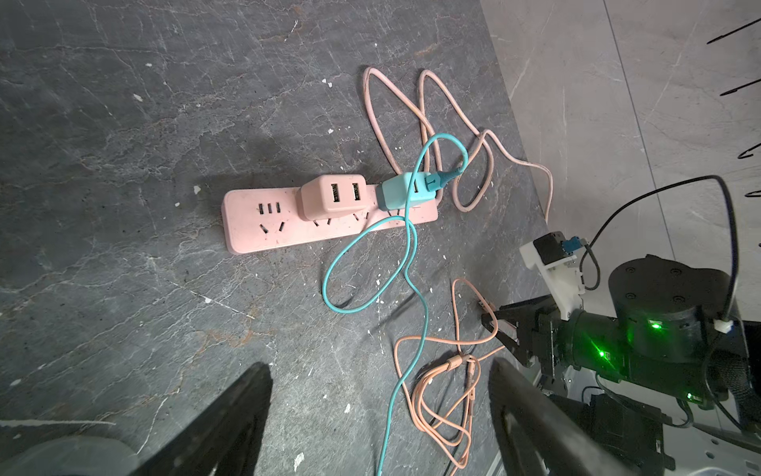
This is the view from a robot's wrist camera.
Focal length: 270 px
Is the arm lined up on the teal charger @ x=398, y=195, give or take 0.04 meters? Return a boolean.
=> True
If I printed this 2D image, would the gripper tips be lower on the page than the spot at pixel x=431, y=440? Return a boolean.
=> False
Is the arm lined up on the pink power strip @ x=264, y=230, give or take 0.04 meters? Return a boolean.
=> False
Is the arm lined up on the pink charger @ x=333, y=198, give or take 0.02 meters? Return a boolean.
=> False
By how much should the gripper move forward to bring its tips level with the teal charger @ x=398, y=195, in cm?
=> 17.1
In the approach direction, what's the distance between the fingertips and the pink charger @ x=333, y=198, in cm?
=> 11.5
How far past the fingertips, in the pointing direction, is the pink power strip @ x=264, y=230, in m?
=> 0.116
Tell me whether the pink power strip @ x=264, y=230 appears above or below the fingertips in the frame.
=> Above
